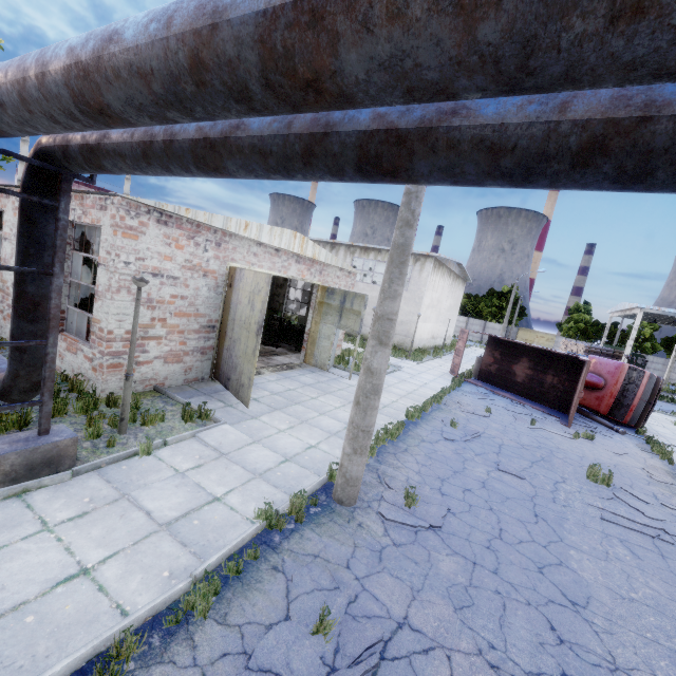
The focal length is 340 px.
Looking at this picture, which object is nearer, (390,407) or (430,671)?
(430,671)

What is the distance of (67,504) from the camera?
5.05 meters

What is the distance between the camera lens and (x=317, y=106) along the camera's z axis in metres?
1.72

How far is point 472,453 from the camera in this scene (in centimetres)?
1005

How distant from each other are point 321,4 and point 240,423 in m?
8.72

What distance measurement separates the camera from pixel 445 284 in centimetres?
3200

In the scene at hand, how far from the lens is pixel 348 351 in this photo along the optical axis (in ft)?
67.4

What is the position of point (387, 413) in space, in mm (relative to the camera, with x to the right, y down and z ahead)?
(1747, 2686, 12023)

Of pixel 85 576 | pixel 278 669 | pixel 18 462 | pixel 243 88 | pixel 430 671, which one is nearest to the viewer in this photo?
pixel 243 88

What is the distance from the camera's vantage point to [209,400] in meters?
9.91

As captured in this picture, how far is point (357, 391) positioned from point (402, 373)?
44.8ft

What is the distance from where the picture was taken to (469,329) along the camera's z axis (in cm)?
5647

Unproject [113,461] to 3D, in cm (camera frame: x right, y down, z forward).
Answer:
(-411, 225, 619)

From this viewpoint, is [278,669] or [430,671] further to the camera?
[430,671]

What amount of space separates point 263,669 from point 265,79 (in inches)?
195

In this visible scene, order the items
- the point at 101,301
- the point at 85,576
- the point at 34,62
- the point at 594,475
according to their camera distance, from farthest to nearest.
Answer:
the point at 594,475 → the point at 101,301 → the point at 85,576 → the point at 34,62

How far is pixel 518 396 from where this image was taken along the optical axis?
19.0m

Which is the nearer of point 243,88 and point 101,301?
point 243,88

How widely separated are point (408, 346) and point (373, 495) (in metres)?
21.4

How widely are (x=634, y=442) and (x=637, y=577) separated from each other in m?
11.9

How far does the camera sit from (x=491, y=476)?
8.81 meters

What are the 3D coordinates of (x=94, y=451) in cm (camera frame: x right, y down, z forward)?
(-464, 216, 644)

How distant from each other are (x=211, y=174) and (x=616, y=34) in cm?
336
